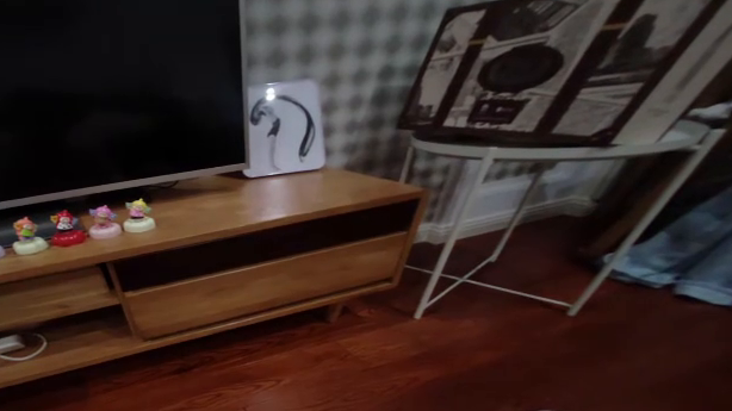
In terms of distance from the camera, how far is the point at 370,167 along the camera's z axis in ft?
4.250

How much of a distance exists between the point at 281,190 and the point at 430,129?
35.6 cm

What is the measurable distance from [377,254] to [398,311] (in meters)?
0.346

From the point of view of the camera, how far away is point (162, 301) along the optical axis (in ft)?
1.860

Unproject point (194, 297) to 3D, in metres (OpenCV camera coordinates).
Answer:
(-0.274, 0.200, 0.610)

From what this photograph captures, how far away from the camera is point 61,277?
0.468 m

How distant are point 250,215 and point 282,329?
0.458m

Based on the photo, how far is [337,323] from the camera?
3.245 feet

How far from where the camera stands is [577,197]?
6.479 feet

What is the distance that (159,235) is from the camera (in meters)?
0.565

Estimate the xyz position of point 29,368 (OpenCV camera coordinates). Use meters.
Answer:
(-0.553, 0.358, 0.443)

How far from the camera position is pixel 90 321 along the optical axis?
2.063 feet

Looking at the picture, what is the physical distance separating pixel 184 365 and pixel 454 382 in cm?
57.5

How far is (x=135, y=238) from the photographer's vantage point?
1.763 feet

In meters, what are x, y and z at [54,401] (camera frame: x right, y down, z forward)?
(-0.598, 0.522, 0.524)

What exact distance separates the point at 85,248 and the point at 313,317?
0.645 m

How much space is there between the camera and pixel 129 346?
55.3cm

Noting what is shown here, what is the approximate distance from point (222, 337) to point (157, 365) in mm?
195
